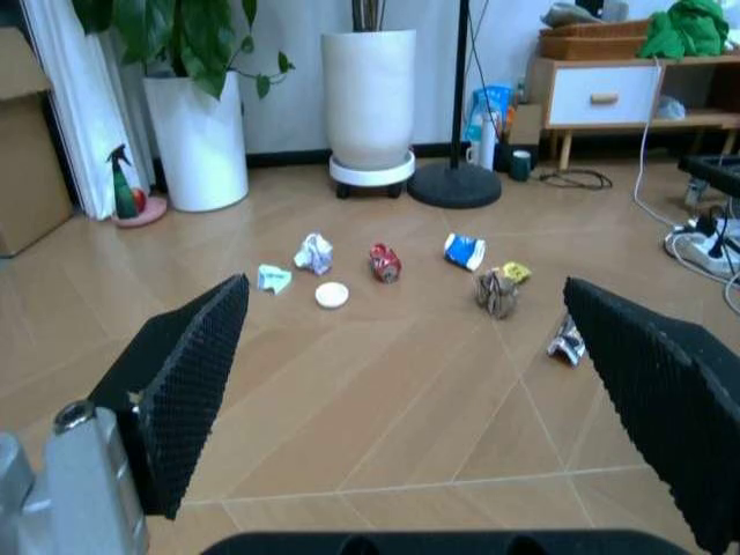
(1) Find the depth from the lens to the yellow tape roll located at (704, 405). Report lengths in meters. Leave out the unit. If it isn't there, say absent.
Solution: absent
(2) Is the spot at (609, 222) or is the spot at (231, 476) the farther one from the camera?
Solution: spot at (609, 222)
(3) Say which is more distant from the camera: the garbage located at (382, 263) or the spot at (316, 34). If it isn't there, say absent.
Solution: spot at (316, 34)
